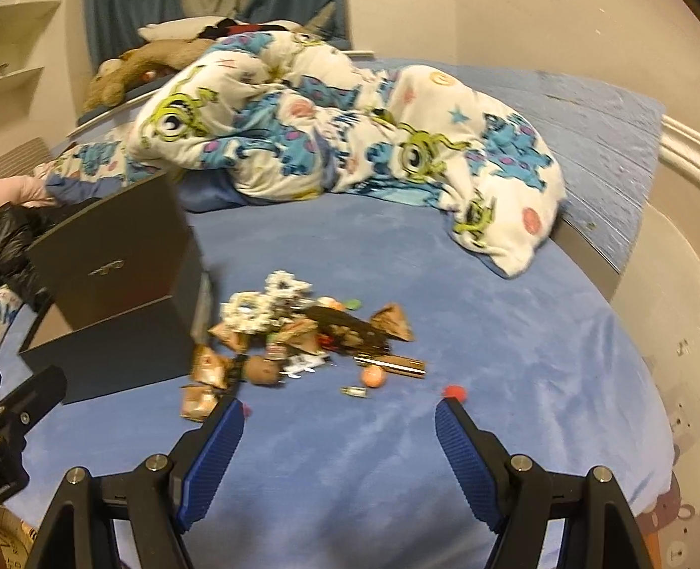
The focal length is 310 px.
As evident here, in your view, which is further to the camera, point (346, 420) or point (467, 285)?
point (467, 285)

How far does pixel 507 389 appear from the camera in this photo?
30.4 centimetres

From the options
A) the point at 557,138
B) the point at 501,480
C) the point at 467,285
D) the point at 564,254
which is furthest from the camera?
the point at 557,138

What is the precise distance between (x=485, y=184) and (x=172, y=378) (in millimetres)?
625

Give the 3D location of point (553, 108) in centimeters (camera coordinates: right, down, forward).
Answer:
(54.3, -48.7, 58.8)

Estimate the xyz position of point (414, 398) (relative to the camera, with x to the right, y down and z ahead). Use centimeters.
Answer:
(7.1, 12.2, 31.2)

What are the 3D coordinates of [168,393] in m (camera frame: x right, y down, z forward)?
(-0.239, 0.138, 0.335)

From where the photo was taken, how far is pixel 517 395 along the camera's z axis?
0.296 meters

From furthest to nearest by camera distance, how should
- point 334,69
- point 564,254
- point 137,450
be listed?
point 334,69 > point 564,254 > point 137,450

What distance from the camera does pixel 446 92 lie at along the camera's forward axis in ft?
2.134

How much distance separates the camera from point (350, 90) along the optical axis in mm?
772

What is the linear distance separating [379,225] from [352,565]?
0.583 meters

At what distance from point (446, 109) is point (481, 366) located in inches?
25.13

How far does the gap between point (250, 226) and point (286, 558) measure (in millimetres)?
660

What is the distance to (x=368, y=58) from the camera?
3.504 feet

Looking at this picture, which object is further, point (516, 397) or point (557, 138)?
point (557, 138)

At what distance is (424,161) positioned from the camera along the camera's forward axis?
74.6 centimetres

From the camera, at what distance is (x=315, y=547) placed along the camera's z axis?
19.5cm

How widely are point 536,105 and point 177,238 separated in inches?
37.49

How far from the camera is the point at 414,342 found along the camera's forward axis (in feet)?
1.235

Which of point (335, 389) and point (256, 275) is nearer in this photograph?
point (335, 389)

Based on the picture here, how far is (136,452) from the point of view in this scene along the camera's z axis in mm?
261

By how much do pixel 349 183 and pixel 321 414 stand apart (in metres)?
0.629
